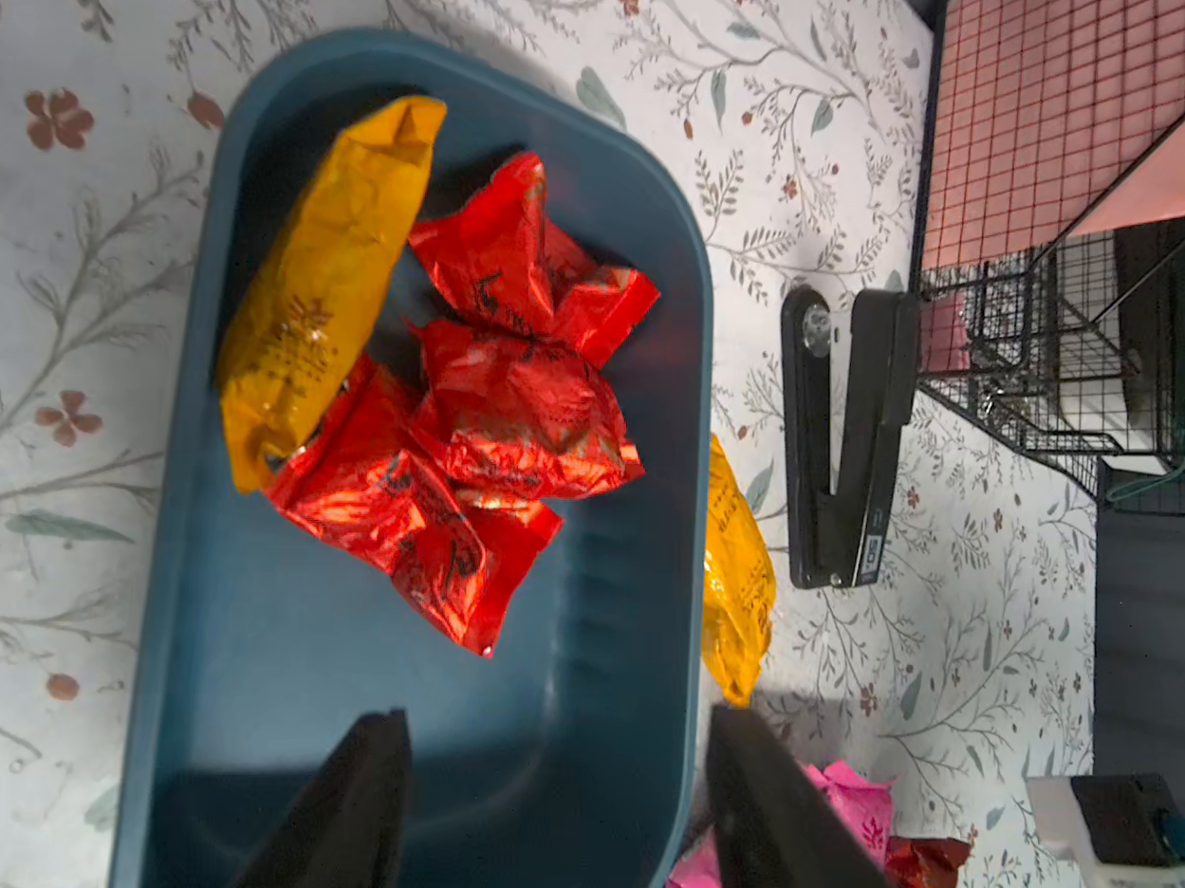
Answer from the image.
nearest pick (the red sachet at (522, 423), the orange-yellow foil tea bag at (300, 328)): the orange-yellow foil tea bag
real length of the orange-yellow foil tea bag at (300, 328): 10.4 centimeters
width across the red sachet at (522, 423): 5.1 centimeters
